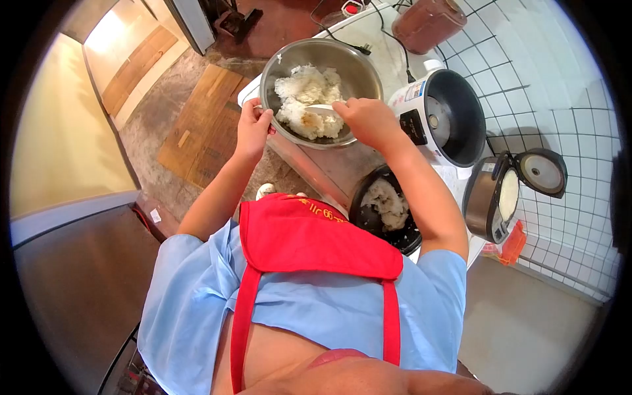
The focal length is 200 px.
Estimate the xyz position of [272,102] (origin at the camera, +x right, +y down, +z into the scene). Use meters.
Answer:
(-0.113, -0.247, 0.454)

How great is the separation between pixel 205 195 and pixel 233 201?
0.052 metres

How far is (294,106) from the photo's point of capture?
1.348ft

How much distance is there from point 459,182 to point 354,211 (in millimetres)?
462

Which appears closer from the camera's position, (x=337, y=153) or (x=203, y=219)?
(x=203, y=219)

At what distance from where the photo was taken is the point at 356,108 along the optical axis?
307 millimetres

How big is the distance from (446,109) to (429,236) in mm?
383

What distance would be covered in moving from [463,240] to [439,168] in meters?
0.366

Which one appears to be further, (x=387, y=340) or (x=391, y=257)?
(x=391, y=257)

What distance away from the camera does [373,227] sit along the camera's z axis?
0.559 m

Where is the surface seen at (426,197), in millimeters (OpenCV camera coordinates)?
(172, -7, 287)

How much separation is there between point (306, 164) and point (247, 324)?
41.6 cm

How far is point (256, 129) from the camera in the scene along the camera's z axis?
1.093 ft

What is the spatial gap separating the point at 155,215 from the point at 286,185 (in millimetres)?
986

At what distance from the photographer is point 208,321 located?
0.481 feet

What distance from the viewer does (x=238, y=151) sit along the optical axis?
0.335m

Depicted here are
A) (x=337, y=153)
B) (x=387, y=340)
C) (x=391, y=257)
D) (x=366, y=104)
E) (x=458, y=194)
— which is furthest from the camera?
(x=458, y=194)

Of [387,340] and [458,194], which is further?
[458,194]

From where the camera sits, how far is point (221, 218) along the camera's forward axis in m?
0.322

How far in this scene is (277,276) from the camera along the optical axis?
20.7cm

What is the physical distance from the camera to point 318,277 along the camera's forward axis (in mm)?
217

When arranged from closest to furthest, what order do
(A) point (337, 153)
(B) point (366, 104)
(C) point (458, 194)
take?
(B) point (366, 104) < (A) point (337, 153) < (C) point (458, 194)

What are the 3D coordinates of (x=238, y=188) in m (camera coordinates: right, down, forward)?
(-0.141, -0.023, 0.340)
